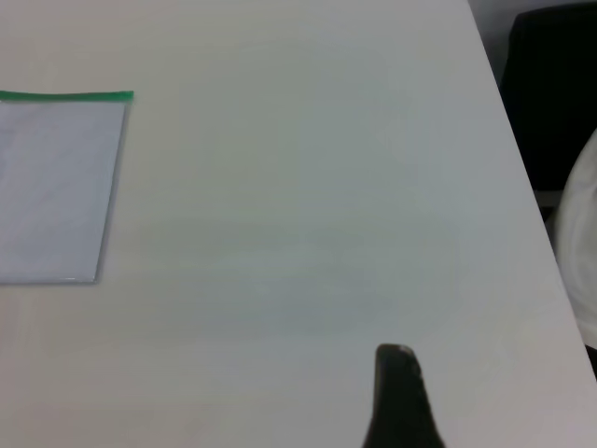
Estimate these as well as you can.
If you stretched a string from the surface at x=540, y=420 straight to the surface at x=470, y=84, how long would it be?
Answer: Around 322 millimeters
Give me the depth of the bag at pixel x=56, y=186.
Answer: Around 496 millimeters
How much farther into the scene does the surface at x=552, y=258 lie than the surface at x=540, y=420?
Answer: Around 70 millimeters
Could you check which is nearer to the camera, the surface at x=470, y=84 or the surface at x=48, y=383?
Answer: The surface at x=48, y=383
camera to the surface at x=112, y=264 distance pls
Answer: Around 451 millimeters
